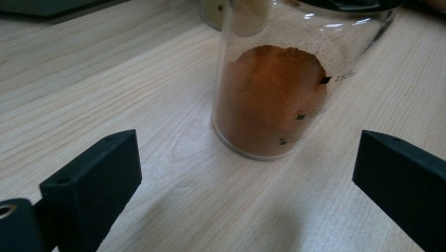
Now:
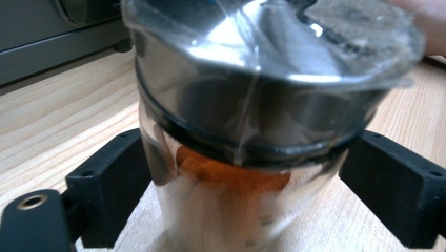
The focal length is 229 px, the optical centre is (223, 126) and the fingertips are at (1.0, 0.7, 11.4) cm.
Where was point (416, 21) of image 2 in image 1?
out of view
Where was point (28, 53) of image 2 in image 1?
out of view
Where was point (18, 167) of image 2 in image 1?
[85, 81]
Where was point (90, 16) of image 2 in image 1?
out of view
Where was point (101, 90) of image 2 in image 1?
[143, 25]
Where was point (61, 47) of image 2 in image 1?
out of view
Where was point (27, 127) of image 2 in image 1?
[85, 51]
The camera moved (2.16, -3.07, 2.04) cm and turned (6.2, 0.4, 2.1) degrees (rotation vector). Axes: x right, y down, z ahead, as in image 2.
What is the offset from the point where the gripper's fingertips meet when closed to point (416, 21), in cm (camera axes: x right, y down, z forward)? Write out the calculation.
In image 1: out of view, so can't triangulate
Estimated depth ≈ 21.3 cm
Right of the camera ≈ 18.1 cm
Down from the camera ≈ -9.9 cm
From the fingertips = (right, down, depth) - fingertips = (18.1, -9.9, 21.3) - (1.0, 0.7, 11.4) = (17.1, -10.6, 9.9) cm
Between the fingers? no
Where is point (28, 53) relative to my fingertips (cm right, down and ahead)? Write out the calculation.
In image 1: out of view, so can't triangulate
Estimated depth ≈ 15.4 cm
Right of the camera = (x - centre x) * depth / focal length = (28 - 223) * 15.4 / 229 = -13.1 cm
Down from the camera = (y - centre y) * depth / focal length = (53 - 126) * 15.4 / 229 = -4.9 cm
From the fingertips = (right, down, depth) - fingertips = (-13.1, -4.9, 15.4) - (1.0, 0.7, 11.4) = (-14.1, -5.6, 4.0) cm
Between the fingers? no
